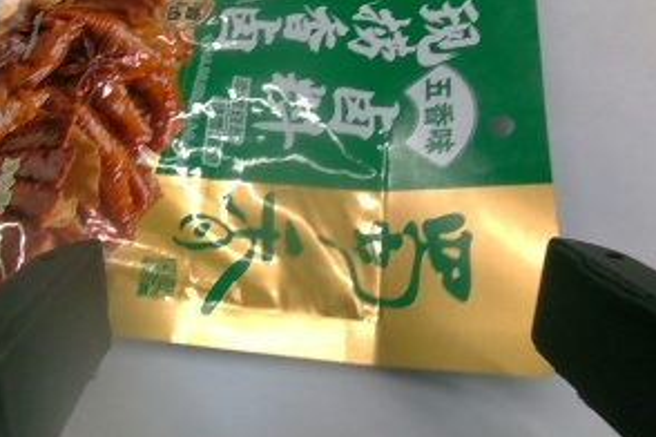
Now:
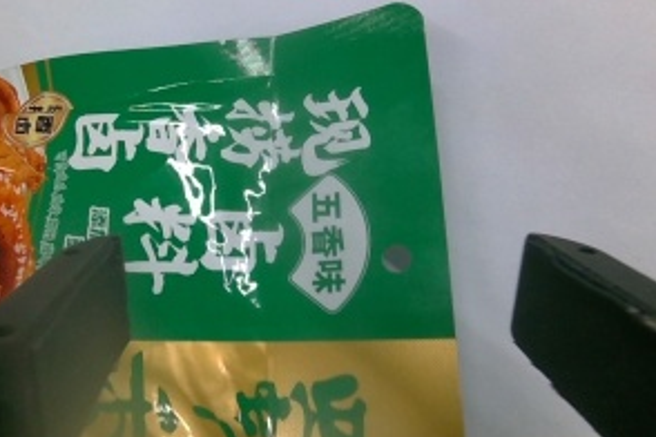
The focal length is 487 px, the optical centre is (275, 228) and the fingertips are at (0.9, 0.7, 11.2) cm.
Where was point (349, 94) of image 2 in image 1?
[461, 4]
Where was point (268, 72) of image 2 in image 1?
out of view
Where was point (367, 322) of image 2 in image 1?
[473, 173]
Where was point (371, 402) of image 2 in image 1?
[477, 233]
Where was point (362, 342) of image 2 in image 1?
[469, 188]
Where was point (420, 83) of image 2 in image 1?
out of view
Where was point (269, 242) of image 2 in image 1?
[386, 115]
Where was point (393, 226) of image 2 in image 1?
[498, 102]
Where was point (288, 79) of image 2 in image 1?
out of view
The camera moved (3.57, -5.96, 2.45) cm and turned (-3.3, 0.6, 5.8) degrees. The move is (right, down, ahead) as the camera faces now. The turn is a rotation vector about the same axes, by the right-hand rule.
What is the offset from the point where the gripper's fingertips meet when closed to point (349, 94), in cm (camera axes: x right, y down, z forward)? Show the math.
In image 1: (461, 4)
Lens distortion: small
Without the rotation = (461, 4) rotated by (3.3, -0.6, -5.8) degrees = (435, -48)
Parallax in y = -48 − 94 = -142 px
Pixels from centre = -48 − 228 = -276 px
Depth = (focal length × move down − pixels from centre × move ahead) / parallax = (487 × (-5.96) − (-276) × 2.45) / (-142) = (-2902.52 − (-676.2)) / (-142) = -2226.32 / (-142) = 15.7 cm
Right of the camera = (x − centre x) × depth / focal length = (349 − 275) × 15.7 / 487 = 2.4 cm
Down from the camera = (y − centre y) × depth / focal length = (94 − 228) × 15.7 / 487 = -4.3 cm
Offset = (right, down, depth) − fingertips = (2.4, -4.3, 15.7) − (0.9, 0.7, 11.2) = (1.5, -5.0, 4.5) cm
Between the fingers? no
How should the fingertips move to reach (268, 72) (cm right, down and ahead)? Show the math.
In image 1: out of view, so can't triangulate
Estimated depth ≈ 16.3 cm
Right of the camera = (x − centre x) × depth / focal length = (268 − 275) × 16.3 / 487 = -0.2 cm
Down from the camera = (y − centre y) × depth / focal length = (72 − 228) × 16.3 / 487 = -5.2 cm
Offset = (right, down, depth) − fingertips = (-0.2, -5.2, 16.3) − (0.9, 0.7, 11.2) = (-1.1, -5.9, 5.1) cm
Between the fingers? no
